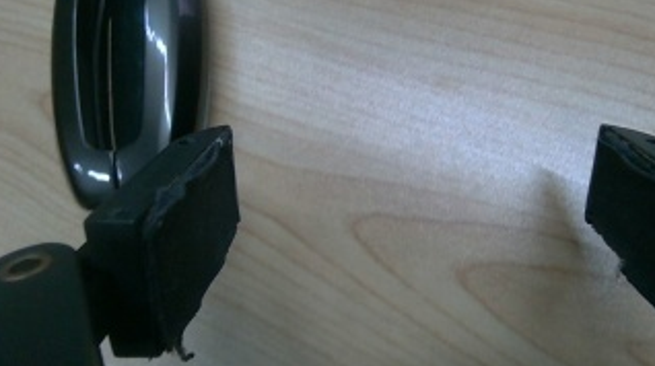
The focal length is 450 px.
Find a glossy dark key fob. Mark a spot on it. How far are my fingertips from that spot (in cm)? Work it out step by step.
Where the fingertips would meet: pixel (409, 149), depth ≈ 11.2 cm
Glossy dark key fob: pixel (130, 33), depth ≈ 12.5 cm
Ahead = object depth - fingertip depth = 12.5 - 11.2 = 1.3 cm
Right of the fingertips ≈ -7.7 cm
Down from the fingertips ≈ -3.2 cm
Distance = sqrt(ahead^2 + right^2 + down^2) = sqrt(1.3^2 + (-7.7)^2 + (-3.2)^2) = 8.4 cm
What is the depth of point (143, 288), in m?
0.062
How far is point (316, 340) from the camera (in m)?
0.106
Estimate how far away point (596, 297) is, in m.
0.105
